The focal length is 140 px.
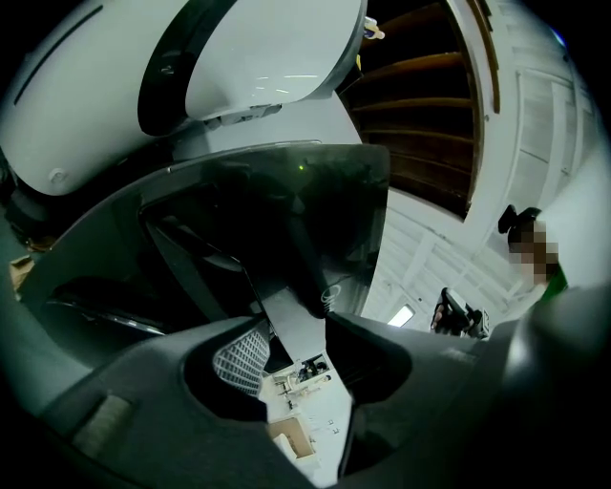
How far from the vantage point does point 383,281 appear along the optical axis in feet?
8.173

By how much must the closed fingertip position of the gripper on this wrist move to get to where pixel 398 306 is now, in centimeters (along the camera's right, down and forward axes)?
(165.6, 109.4, 204.5)

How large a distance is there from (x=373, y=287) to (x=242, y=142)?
324.6 centimetres

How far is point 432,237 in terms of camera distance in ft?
4.112

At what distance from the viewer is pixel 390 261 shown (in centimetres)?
222.2

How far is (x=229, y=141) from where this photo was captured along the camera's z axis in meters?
1.065

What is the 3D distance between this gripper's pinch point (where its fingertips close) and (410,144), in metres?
1.702

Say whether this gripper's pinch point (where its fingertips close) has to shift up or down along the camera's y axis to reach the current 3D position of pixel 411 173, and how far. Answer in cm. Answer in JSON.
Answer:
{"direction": "up", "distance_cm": 80.7}

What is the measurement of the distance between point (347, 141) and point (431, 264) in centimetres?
189.1

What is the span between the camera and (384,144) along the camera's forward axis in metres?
1.329

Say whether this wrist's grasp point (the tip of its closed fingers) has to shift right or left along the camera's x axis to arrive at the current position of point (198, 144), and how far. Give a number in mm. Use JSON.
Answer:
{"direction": "left", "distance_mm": 979}

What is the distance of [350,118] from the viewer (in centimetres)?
130.4

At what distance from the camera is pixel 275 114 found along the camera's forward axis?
107.0 centimetres

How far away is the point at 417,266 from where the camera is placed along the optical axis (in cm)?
161.0

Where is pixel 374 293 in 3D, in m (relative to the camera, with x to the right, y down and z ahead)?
(1.505, 1.122, 2.802)

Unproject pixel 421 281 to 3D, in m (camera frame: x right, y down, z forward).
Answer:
(1.704, 0.582, 1.718)

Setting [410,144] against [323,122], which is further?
[323,122]

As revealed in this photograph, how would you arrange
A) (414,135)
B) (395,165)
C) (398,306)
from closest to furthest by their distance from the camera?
1. (414,135)
2. (395,165)
3. (398,306)

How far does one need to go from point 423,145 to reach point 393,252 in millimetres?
1631

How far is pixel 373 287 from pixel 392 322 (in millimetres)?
940

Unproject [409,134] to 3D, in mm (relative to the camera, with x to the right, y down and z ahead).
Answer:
(1008, -1033, 1011)

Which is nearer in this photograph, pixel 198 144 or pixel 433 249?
pixel 198 144

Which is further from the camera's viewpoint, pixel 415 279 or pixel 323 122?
pixel 415 279

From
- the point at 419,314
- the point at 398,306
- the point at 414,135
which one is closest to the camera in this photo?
the point at 414,135

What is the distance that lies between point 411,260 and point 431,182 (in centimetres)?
113.1

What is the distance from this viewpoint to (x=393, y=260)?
2.159m

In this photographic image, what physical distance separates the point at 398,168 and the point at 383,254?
147.5 cm
